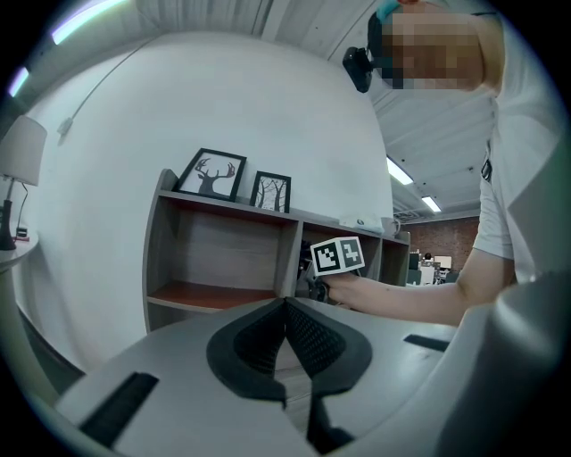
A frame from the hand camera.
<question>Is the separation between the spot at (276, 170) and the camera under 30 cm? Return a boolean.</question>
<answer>False</answer>
